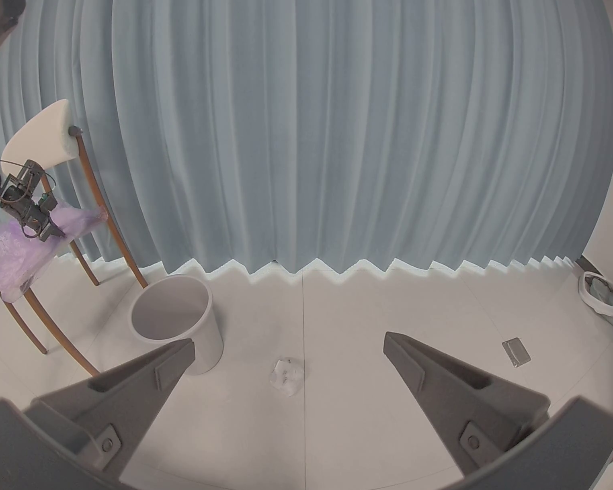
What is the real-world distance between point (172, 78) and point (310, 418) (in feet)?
3.45

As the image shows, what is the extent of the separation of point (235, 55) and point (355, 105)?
37.2 centimetres

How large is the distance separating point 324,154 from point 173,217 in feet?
2.14

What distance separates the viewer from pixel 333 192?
731 millimetres

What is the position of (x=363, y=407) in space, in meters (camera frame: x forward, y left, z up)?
(0.495, -0.169, -0.460)

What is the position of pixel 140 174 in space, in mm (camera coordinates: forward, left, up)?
(596, 600, 253)

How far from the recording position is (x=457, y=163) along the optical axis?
62.3 cm

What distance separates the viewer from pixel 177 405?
17.46 inches

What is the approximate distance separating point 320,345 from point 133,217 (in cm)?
91.6

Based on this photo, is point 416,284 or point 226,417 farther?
point 416,284

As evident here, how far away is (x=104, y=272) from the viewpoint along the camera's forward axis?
2.774ft

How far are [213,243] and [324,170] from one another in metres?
0.54

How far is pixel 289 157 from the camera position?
61.4 centimetres

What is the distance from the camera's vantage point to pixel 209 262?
0.86 metres

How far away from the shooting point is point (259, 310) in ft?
2.53

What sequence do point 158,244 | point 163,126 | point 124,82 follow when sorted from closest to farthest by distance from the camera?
point 124,82 < point 163,126 < point 158,244

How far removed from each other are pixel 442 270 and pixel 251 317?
94.6 cm

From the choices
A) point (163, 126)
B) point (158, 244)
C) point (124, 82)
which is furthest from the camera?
point (158, 244)

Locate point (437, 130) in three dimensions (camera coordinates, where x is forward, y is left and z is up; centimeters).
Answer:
(56.9, -43.7, 36.8)

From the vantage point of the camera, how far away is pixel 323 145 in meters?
0.63

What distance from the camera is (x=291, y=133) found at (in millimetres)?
561

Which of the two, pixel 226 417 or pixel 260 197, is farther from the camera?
pixel 260 197

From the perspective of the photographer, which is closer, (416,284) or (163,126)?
(163,126)
